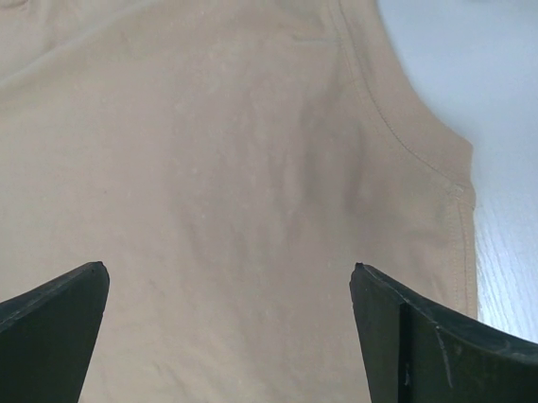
Robot, how far forward along the gripper's pointing direction is the beige cloth at pixel <200, 142> from your fingertips? Use a full sentence.
=> Moving straight along its axis, the tool tip reaches the level of the beige cloth at pixel <200, 142> after 155 mm.
Estimate the left/right move needed to align the gripper with the beige cloth at pixel <200, 142>. Use a full sentence.
=> Lining my fingers up with the beige cloth at pixel <200, 142> takes a sideways move of 23 mm to the left.
